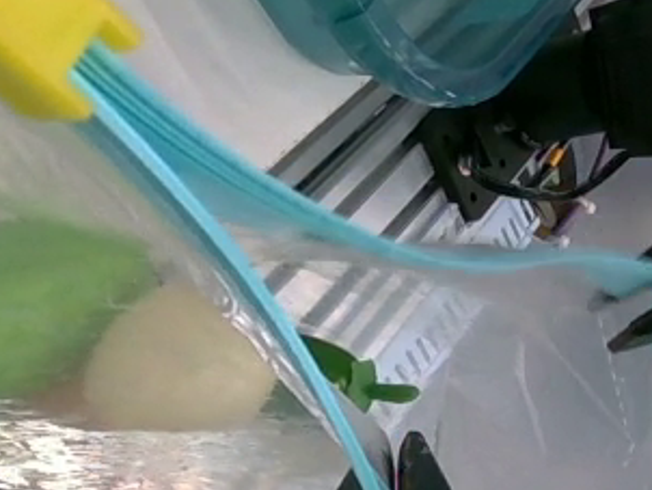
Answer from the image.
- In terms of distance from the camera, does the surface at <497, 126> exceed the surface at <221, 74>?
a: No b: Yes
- b
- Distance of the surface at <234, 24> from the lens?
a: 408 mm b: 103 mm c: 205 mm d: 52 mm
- a
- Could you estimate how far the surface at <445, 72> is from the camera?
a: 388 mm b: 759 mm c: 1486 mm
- a
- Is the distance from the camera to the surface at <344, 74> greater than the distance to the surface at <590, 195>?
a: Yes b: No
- b
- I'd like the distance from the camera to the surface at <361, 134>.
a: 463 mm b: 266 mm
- a
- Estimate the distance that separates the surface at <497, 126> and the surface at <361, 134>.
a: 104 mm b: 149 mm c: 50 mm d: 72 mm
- a
